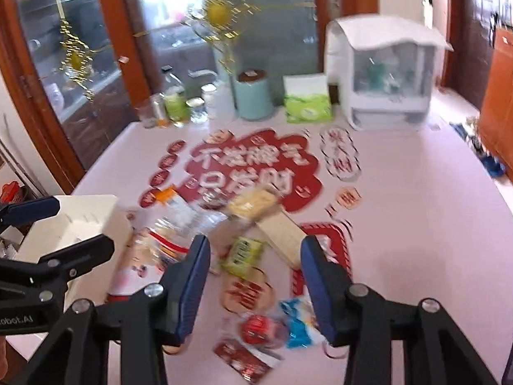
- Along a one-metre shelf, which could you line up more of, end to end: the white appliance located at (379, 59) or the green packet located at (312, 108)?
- the green packet
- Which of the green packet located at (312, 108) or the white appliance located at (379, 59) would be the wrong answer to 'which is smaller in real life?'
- the white appliance
